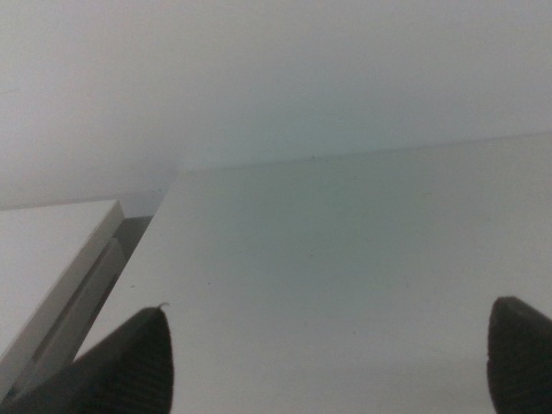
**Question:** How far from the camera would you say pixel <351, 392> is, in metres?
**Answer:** ~0.325 metres.

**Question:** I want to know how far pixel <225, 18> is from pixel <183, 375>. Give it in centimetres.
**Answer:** ~37.7 centimetres.

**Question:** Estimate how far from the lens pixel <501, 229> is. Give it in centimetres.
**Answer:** ~44.7 centimetres.

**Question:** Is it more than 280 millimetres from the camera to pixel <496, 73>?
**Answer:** Yes.

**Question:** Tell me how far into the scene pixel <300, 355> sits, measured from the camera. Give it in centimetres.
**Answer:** ~36.1 centimetres.

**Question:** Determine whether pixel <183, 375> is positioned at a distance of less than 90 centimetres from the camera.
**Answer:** Yes.

